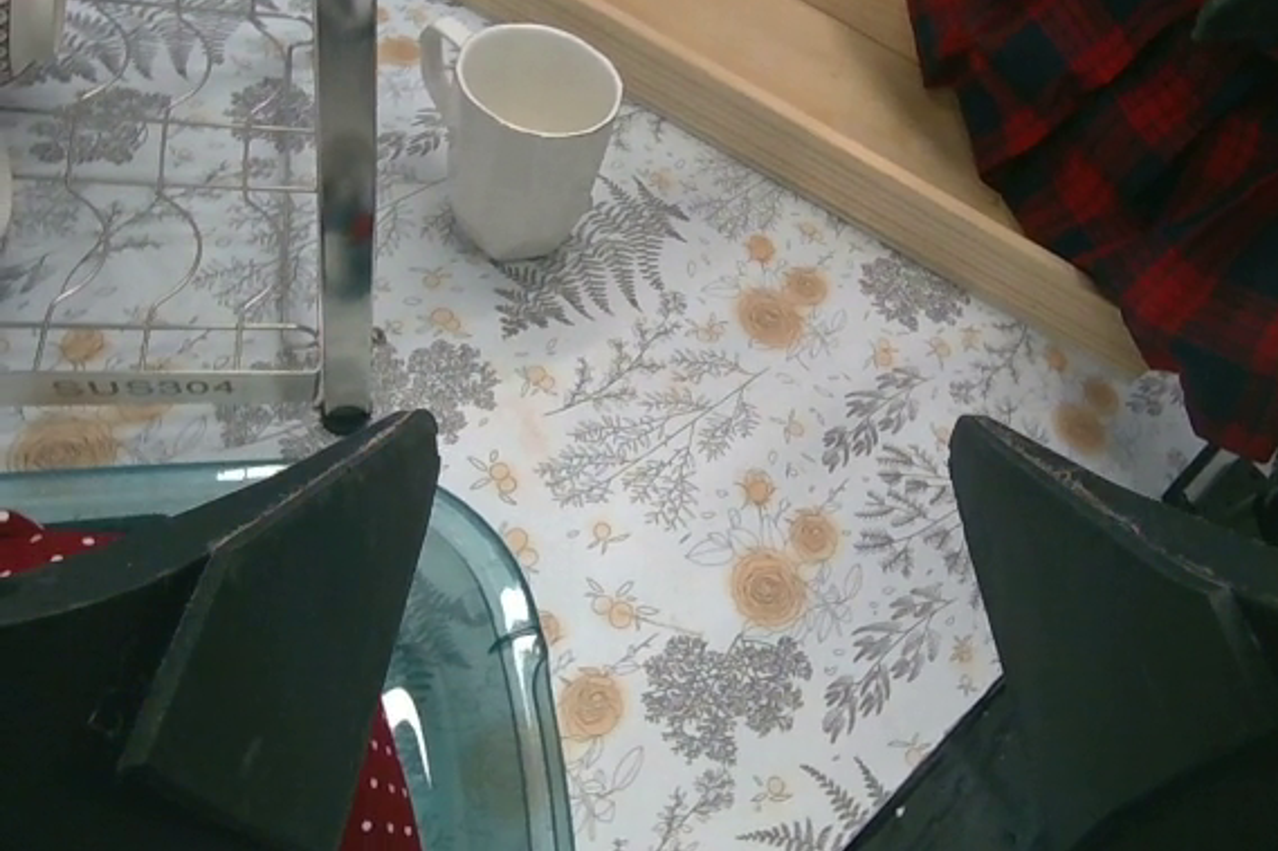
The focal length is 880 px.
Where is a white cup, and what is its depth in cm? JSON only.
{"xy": [526, 97], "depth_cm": 46.8}
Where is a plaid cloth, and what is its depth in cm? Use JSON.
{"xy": [1240, 191], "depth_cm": 49.5}
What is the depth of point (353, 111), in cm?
30.1
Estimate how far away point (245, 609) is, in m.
0.089
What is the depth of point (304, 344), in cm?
44.1
